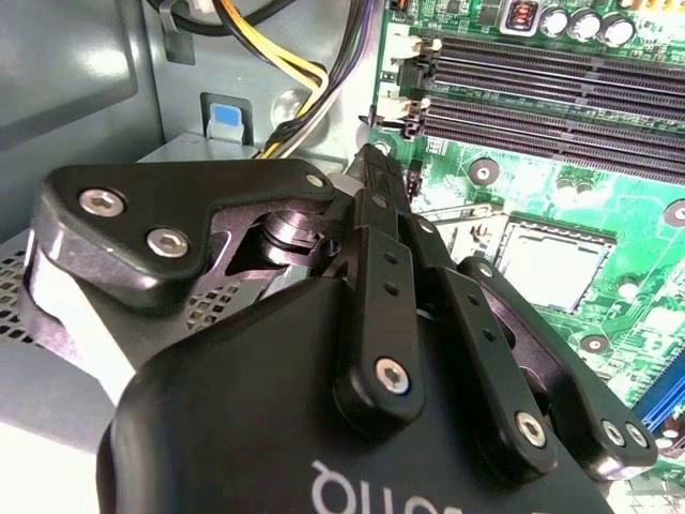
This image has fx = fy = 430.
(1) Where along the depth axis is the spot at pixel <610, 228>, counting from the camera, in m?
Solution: around 0.171 meters
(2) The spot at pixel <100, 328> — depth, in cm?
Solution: around 6.9 centimeters
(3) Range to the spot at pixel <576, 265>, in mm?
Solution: around 179 millimeters
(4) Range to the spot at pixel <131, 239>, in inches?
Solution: around 2.8 inches
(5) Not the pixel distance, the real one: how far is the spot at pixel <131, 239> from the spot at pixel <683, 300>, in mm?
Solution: around 214 millimeters
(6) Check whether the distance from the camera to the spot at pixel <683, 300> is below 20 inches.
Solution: yep
